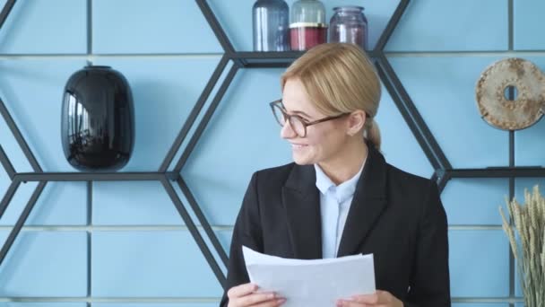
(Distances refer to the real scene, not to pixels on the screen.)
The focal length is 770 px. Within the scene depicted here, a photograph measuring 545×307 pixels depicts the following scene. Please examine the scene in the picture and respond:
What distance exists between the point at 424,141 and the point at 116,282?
1078mm

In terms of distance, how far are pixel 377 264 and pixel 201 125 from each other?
37.8 inches

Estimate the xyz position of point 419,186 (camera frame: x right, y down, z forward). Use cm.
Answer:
(31, 7, 165)

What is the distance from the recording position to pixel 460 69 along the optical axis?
242 centimetres

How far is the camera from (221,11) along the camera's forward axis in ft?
8.09

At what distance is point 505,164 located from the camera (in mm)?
2424

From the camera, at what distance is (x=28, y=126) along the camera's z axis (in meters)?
2.50

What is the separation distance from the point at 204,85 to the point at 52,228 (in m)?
0.68

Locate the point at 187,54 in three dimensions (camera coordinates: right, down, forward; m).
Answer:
(-0.27, -0.32, 2.47)

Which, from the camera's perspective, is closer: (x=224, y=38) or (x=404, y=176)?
(x=404, y=176)

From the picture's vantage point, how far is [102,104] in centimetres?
228

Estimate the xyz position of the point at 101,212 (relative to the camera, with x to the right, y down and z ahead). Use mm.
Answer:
(-550, 189, 2492)

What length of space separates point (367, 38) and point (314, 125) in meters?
0.91

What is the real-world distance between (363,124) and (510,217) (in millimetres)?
984

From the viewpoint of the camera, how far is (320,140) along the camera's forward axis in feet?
5.18

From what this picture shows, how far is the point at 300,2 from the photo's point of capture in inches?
91.3

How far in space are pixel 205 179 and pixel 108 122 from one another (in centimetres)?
38

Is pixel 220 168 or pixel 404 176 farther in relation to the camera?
pixel 220 168

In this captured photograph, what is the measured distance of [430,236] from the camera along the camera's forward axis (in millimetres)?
1616

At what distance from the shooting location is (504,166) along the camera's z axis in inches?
95.1

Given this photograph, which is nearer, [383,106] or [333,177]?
[333,177]
